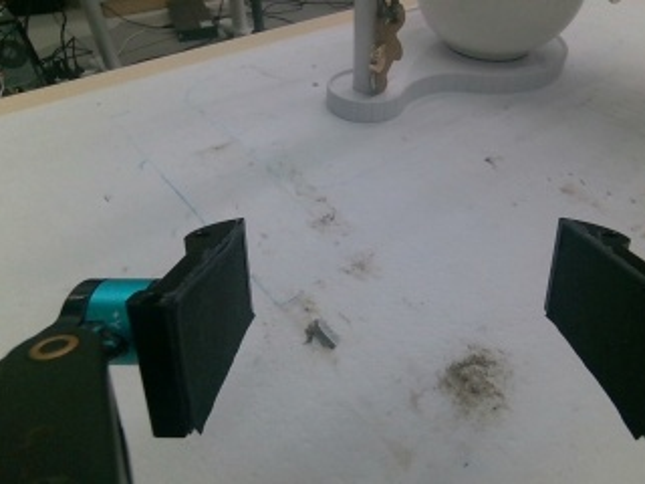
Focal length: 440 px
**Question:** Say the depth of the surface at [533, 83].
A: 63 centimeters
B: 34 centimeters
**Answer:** B

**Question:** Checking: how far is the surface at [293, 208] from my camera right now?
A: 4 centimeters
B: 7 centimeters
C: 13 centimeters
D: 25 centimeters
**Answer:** D

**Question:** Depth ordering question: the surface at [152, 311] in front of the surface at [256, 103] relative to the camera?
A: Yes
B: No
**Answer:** A

